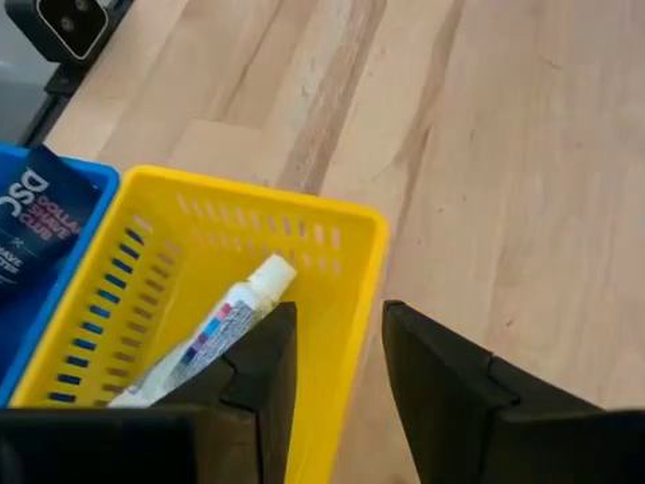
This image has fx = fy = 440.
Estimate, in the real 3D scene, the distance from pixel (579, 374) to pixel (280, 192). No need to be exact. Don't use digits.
one hundred forty-five millimetres
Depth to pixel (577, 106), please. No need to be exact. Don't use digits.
two hundred forty millimetres
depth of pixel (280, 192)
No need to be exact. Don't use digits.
one hundred sixty-nine millimetres
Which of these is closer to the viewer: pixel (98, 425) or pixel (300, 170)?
pixel (98, 425)
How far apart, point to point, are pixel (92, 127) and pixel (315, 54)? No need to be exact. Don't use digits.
one hundred forty-nine millimetres
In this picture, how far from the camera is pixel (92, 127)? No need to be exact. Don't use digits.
two hundred sixty-eight millimetres
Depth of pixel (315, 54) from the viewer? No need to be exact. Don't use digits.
two hundred seventy-four millimetres
